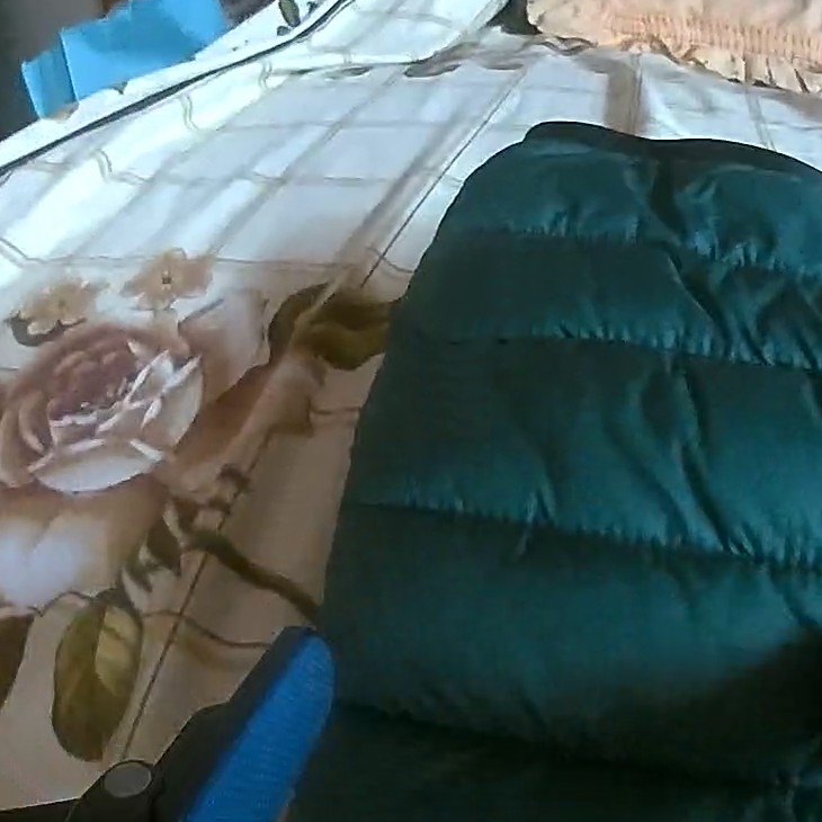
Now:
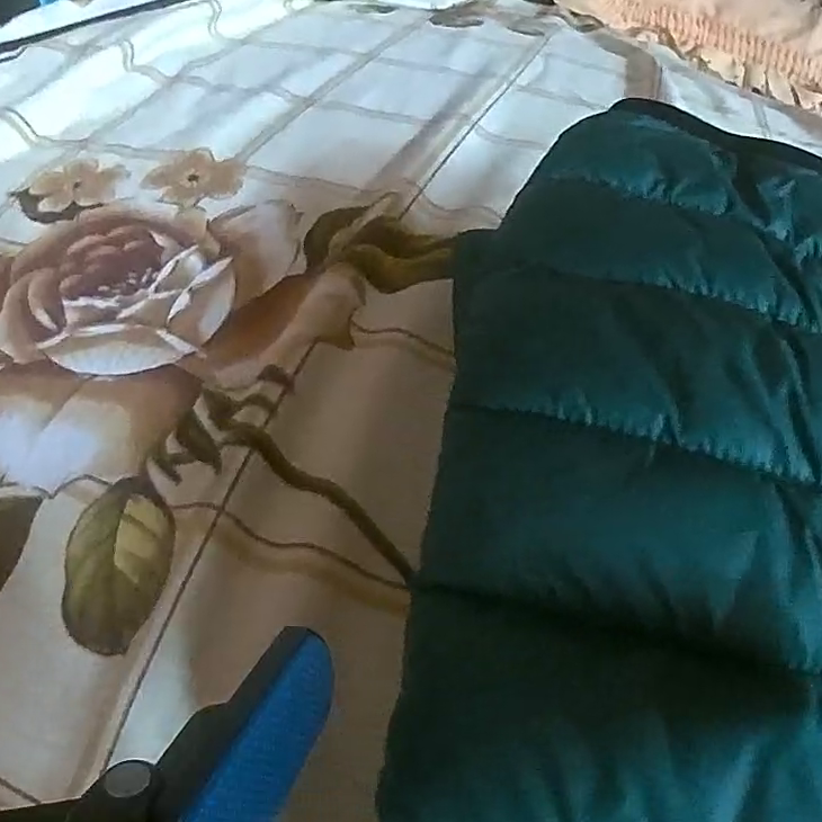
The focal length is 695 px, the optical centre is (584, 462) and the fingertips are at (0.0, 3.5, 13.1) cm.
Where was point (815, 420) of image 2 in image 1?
[715, 476]
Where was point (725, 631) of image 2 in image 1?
[602, 744]
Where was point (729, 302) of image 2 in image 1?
[627, 342]
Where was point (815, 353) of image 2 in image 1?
[718, 390]
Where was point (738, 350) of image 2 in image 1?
[621, 404]
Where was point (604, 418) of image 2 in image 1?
[473, 504]
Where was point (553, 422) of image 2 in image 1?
[424, 515]
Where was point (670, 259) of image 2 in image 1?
[561, 304]
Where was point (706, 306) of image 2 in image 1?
[595, 354]
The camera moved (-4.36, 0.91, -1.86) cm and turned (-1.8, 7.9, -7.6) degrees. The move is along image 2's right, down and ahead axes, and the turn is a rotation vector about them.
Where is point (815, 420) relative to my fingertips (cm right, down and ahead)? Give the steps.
In image 1: (715, 476)
Lens distortion: small
Corrected for the turn = (715, 476) rotated by (1.8, -7.9, 7.6) degrees = (616, 465)
Parallax in x = 616 - 815 = -199 px
Pixels from centre = 616 - 584 = 32 px
Depth = (focal length · move right - pixels from centre · move ahead) / parallax = (695 · (-4.36) - 32 · (-1.86)) / (-199) = (-3030.2 - (-59.52)) / (-199) = -2970.68 / (-199) = 14.9 cm
Right of the camera ≈ 5.2 cm
Down from the camera ≈ -0.9 cm
From the fingertips = (right, down, depth) - fingertips = (5.2, -0.9, 14.9) - (0.0, 3.5, 13.1) = (5.2, -4.4, 1.8) cm
Between the fingers? no
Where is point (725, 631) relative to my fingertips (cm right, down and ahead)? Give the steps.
In image 1: (602, 744)
Lens distortion: large, but it mostly cancels out here
Corrected for the turn = (602, 744) rotated by (1.8, -7.9, 7.6) degrees = (470, 715)
Parallax in x = 470 - 725 = -255 px
Pixels from centre = 470 - 584 = -114 px
Depth = (focal length · move right - pixels from centre · move ahead) / parallax = (695 · (-4.36) - (-114) · (-1.86)) / (-255) = (-3030.2 - 212.04) / (-255) = -3242.24 / (-255) = 12.7 cm
Right of the camera ≈ 2.7 cm
Down from the camera ≈ 3.2 cm
From the fingertips = (right, down, depth) - fingertips = (2.7, 3.2, 12.7) - (0.0, 3.5, 13.1) = (2.7, -0.3, -0.4) cm
Between the fingers? maybe
